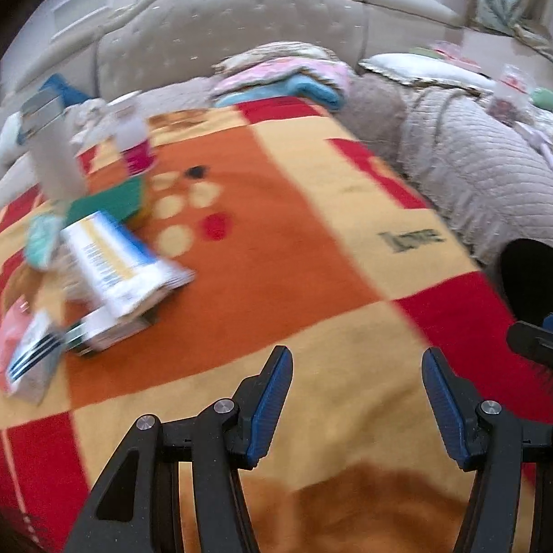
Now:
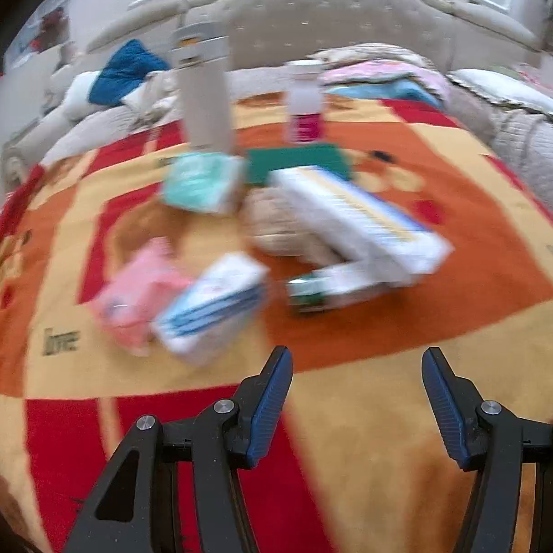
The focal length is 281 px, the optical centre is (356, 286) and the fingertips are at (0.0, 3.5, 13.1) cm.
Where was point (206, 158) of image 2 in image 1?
[43, 220]
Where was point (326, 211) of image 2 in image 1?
[82, 261]
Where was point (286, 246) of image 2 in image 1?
[75, 295]
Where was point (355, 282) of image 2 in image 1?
[100, 326]
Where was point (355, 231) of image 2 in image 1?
[93, 278]
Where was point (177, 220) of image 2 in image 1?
[36, 277]
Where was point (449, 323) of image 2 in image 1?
[196, 358]
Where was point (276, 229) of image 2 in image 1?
[70, 280]
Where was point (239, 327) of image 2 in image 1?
[52, 370]
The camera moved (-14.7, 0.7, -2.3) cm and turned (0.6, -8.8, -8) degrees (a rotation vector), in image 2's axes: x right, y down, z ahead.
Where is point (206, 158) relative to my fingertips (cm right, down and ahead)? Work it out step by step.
In image 1: (43, 220)
Lens distortion: too large to triangulate
Depth by eye ≈ 20.7 cm
Right of the camera ≈ -13.4 cm
Down from the camera ≈ -11.5 cm
Offset = (right, down, depth) − fingertips = (-13.4, -11.5, 20.7) − (0.0, 3.5, 13.1) = (-13.4, -15.0, 7.6) cm
Would closing now pinch that exact spot? no
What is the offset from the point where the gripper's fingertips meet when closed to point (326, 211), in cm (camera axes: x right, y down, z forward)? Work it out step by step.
In image 1: (82, 261)
Lens distortion: too large to triangulate
Depth by eye ≈ 17.0 cm
Right of the camera ≈ -1.9 cm
Down from the camera ≈ -4.7 cm
Offset = (right, down, depth) − fingertips = (-1.9, -4.7, 17.0) − (0.0, 3.5, 13.1) = (-1.9, -8.2, 3.9) cm
Would closing now pinch that exact spot? no
